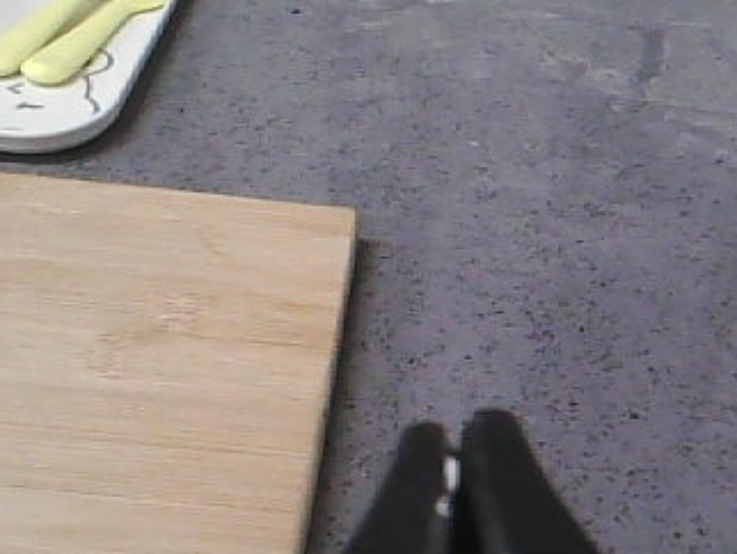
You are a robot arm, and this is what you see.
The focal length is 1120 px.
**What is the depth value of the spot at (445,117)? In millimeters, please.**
approximately 533 mm

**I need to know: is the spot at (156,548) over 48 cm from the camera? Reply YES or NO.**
NO

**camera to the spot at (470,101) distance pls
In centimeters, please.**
approximately 55.1 cm

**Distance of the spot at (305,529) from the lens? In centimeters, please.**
approximately 31.2 cm

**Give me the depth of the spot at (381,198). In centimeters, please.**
approximately 47.3 cm

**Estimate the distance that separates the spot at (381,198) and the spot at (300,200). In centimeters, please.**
approximately 3.4 cm

